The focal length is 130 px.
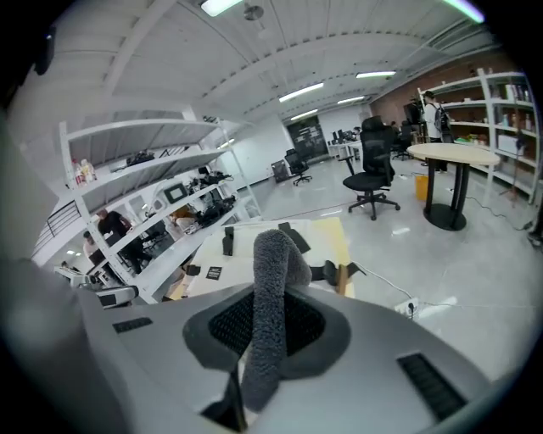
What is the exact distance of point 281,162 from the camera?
16.494 ft

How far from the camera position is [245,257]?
0.262 meters

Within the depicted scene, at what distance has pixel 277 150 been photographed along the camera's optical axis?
497.6 cm

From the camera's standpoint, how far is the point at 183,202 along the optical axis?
3.428ft

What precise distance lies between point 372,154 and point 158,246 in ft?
19.241

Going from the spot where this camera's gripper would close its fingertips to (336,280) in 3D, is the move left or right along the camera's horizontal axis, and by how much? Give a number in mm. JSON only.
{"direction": "right", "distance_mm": 103}

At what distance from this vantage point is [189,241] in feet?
3.902

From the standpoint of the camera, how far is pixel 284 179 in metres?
5.238

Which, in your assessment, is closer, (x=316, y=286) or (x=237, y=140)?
(x=316, y=286)

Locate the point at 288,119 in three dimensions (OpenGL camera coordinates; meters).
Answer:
(0.782, 4.278, -4.615)

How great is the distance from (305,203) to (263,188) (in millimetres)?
2878

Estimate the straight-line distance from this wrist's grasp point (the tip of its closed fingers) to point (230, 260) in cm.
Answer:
18.0

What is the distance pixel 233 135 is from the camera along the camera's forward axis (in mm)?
5047

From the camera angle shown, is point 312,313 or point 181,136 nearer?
point 312,313

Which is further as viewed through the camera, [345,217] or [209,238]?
[345,217]

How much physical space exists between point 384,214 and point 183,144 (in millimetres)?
3037

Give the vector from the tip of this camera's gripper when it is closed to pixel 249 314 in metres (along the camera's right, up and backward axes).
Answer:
(-0.007, -0.011, 0.032)

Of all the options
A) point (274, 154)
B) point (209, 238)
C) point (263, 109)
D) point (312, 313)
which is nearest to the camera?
point (312, 313)

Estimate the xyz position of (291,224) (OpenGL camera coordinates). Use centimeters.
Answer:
(4.9, -1.0, -29.9)

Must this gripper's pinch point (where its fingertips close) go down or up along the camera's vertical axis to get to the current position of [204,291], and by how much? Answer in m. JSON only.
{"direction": "down", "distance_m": 0.098}

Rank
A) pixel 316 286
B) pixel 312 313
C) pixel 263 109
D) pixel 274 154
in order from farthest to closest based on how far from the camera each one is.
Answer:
pixel 274 154
pixel 263 109
pixel 316 286
pixel 312 313

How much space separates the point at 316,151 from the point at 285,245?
6069mm

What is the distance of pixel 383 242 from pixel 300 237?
52.21 inches

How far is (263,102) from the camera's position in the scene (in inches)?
125.98

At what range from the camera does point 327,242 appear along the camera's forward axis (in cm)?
23.7

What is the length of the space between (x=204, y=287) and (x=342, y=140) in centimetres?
527.5

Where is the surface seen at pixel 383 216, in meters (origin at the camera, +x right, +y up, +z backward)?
(1.362, 0.044, -1.259)
